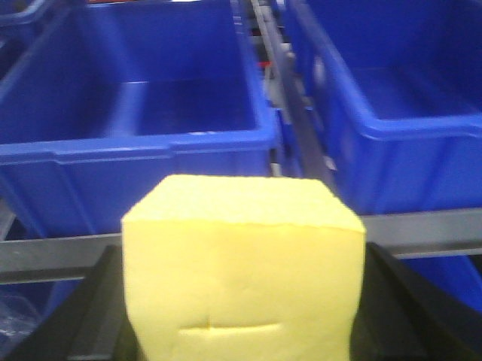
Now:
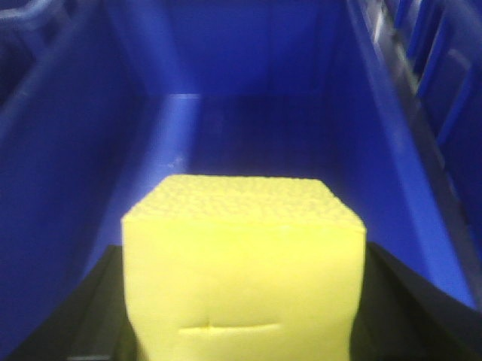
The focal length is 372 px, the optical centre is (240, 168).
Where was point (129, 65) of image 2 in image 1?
[92, 60]
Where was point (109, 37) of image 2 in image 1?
[76, 36]
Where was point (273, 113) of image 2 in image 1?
[203, 91]
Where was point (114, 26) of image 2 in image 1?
[79, 30]
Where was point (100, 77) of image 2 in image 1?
[69, 62]
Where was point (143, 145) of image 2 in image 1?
[103, 115]
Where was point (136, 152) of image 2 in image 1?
[98, 120]
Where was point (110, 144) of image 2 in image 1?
[78, 113]
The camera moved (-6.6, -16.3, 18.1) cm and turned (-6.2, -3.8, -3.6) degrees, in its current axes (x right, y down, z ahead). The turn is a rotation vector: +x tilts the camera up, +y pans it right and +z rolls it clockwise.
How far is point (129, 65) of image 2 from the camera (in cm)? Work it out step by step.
Match in image 1: (92, 60)
Lens distortion: small
Corrected for the turn = (92, 60) rotated by (6.2, 3.8, 3.6) degrees = (123, 9)
Parallax in y = 9 - 65 = -56 px
Pixels from centre = 9 - 168 = -159 px
Depth = (focal length × move down - pixels from centre × move ahead) / parallax = (372 × (-16.3) - (-159) × 18.1) / (-56) = (-6063.6 - (-2877.9)) / (-56) = -3185.7 / (-56) = 56.9 cm
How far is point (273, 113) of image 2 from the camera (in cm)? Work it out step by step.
Match in image 1: (203, 91)
Lens distortion: small
Corrected for the turn = (203, 91) rotated by (6.2, 3.8, 3.6) degrees = (233, 47)
Parallax in y = 47 - 113 = -66 px
Pixels from centre = 47 - 168 = -121 px
Depth = (focal length × move down - pixels from centre × move ahead) / parallax = (372 × (-16.3) - (-121) × 18.1) / (-66) = (-6063.6 - (-2190.1)) / (-66) = -3873.5 / (-66) = 58.7 cm
